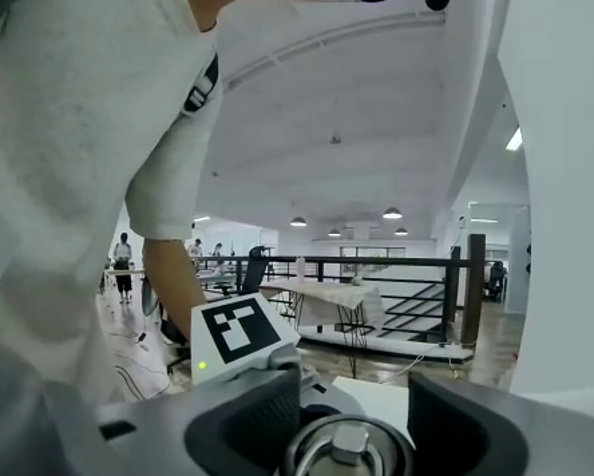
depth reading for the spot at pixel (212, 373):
0.11 m
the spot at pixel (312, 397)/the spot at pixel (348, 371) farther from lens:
The spot at pixel (348, 371)
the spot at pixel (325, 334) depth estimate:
2.20 m
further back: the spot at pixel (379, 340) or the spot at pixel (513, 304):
The spot at pixel (513, 304)
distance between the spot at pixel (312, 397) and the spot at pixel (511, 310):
4.97 m
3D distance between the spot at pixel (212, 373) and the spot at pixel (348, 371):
1.89 m
